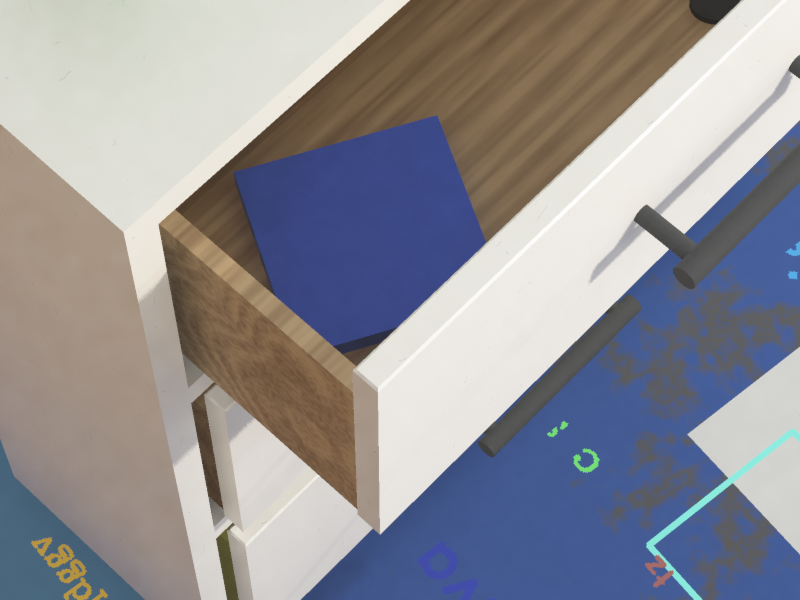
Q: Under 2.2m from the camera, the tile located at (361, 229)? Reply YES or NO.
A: YES
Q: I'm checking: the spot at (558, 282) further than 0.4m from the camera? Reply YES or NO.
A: YES
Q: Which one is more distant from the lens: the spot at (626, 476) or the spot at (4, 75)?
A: spot at (626, 476)
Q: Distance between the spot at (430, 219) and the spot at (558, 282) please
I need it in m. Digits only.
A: 0.102
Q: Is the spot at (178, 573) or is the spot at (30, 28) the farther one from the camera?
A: spot at (178, 573)
